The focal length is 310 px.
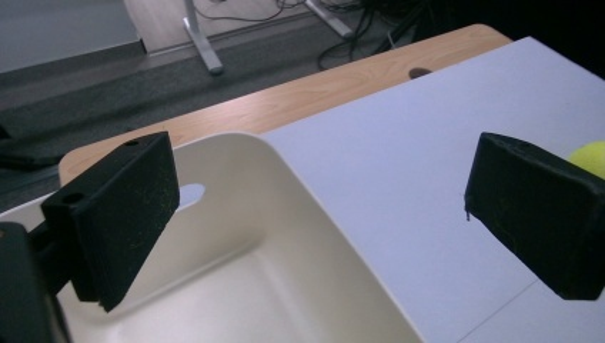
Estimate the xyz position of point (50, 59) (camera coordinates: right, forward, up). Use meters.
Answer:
(-1.133, 1.383, 0.505)

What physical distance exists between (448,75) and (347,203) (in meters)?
0.314

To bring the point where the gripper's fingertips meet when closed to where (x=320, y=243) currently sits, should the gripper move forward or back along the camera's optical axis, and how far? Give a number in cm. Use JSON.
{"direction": "forward", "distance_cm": 9.0}

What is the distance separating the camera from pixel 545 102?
0.478 metres

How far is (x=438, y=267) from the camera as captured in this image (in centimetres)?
30.7

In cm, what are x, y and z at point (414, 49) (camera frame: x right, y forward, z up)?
(21.1, 58.0, 23.0)

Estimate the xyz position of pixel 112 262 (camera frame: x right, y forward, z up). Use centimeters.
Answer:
(-4.0, 6.5, -1.9)

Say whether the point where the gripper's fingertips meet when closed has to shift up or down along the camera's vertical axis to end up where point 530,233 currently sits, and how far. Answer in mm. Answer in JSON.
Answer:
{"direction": "down", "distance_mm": 19}

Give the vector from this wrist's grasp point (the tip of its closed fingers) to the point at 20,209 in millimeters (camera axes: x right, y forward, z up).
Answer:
(-158, 60, -25)

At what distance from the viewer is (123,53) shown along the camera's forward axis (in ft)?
4.982

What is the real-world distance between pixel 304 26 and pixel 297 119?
1.602m

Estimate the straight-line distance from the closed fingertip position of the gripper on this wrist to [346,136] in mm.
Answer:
305

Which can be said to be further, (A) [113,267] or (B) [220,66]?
(B) [220,66]

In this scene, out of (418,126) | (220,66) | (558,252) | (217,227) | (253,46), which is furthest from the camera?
(253,46)

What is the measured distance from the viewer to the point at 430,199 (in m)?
0.356

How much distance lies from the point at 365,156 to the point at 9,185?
4.324 feet

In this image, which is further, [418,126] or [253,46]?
[253,46]

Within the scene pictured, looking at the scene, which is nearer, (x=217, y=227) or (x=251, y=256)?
(x=217, y=227)

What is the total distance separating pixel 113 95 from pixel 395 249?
4.882 ft

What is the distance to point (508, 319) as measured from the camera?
0.926 feet

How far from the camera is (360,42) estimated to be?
1.770m

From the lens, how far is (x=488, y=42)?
61.1 centimetres

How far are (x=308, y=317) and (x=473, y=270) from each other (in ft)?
0.566

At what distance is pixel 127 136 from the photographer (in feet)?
1.346

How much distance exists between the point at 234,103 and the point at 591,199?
1.452 ft

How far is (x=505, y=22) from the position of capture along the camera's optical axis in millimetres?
1227

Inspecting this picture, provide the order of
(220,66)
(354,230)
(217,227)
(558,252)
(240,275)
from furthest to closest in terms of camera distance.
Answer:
(220,66)
(354,230)
(240,275)
(217,227)
(558,252)
